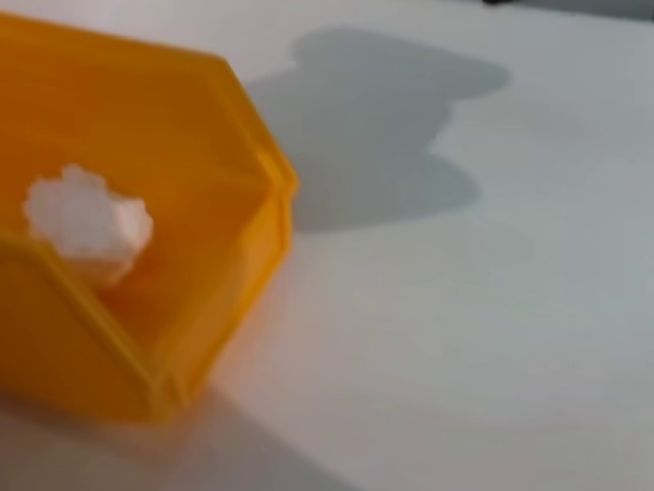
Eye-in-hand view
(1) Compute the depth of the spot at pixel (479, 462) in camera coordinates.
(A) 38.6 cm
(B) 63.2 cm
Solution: (A)
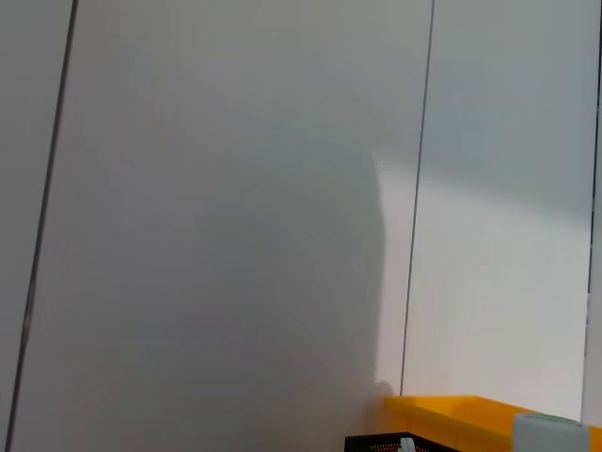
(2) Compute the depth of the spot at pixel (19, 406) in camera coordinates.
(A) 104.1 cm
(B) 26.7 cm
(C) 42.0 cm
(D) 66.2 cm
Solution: (C)
